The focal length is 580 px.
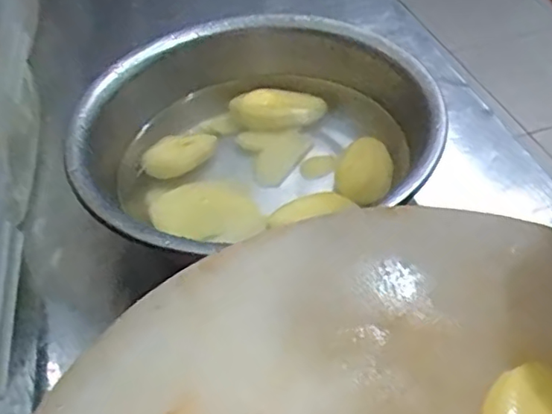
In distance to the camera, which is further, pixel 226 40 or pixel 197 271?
pixel 226 40

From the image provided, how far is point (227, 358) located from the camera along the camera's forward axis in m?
0.289

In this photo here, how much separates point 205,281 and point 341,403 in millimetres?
100

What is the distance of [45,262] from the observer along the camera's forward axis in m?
0.521

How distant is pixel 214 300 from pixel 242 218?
18.3cm

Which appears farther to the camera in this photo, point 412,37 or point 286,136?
point 412,37

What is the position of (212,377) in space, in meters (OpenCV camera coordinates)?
(-0.030, 0.081, 0.283)

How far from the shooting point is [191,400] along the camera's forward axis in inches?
10.69

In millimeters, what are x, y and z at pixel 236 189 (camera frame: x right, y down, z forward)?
(-35, -15, 520)

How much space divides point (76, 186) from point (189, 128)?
0.561 ft

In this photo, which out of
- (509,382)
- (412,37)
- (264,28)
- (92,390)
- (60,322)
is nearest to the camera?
(509,382)

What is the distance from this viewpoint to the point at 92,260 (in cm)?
54.2

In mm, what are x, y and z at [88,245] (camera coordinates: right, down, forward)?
(-174, 36, 552)

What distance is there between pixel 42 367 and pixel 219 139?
251mm

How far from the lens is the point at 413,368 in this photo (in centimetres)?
26.9

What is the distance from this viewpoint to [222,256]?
0.332 metres

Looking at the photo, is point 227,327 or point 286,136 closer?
point 227,327

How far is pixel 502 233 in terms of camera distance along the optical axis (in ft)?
1.071

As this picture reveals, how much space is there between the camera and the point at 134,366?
0.291 m

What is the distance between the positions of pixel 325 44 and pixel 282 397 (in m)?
0.386

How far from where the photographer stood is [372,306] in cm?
29.8

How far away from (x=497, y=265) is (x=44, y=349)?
336 mm

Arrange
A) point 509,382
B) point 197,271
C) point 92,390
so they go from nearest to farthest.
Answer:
1. point 509,382
2. point 92,390
3. point 197,271
